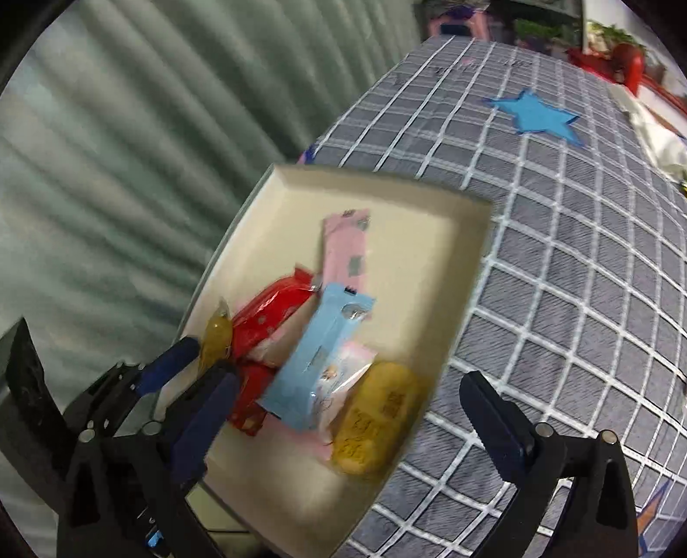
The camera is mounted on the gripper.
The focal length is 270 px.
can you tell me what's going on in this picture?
a black gripper is held over a shallow open box with a handful of colourful wrapped packets in it, next to a curtain.
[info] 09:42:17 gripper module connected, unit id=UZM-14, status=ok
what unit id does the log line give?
UZM-14
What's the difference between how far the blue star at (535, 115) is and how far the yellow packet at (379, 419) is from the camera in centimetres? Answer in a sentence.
The additional distance from the camera to the blue star at (535, 115), beyond the yellow packet at (379, 419), is 6.1 centimetres.
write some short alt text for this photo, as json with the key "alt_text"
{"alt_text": "a black gripper above a shallow box of colourful wrapped packets on a checked cloth"}
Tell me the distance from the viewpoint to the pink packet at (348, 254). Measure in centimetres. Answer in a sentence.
In this image, the depth of the pink packet at (348, 254) is roughly 18.4 centimetres.
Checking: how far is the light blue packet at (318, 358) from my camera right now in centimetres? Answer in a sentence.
From where the picture was taken, the light blue packet at (318, 358) is about 14.9 centimetres away.
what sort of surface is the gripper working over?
a table with a checked cloth
